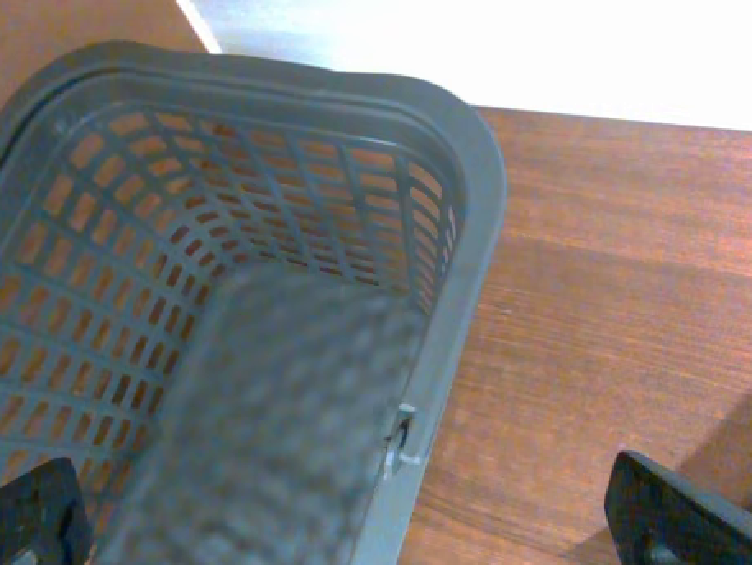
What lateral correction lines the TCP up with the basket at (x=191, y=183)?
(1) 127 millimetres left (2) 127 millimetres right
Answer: (1) 127 millimetres left
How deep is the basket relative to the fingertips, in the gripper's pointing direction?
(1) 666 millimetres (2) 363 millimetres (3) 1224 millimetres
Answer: (2) 363 millimetres
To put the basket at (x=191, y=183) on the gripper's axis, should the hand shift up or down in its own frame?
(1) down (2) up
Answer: (1) down
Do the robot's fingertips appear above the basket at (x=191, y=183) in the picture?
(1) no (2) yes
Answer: (1) no
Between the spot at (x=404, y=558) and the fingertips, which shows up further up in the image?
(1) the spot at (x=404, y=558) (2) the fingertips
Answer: (2) the fingertips
